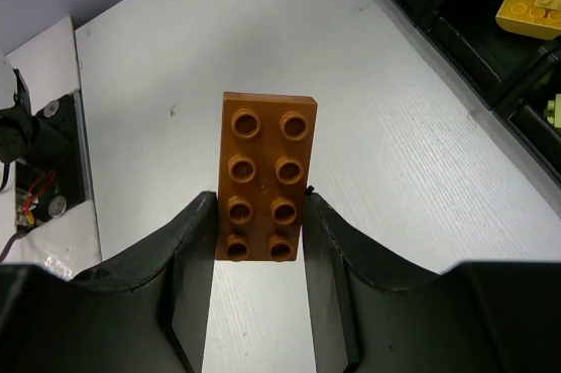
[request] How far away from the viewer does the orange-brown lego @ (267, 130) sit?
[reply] Around 13.3 cm.
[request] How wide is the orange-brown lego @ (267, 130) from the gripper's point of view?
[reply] My estimate is 3.0 cm.
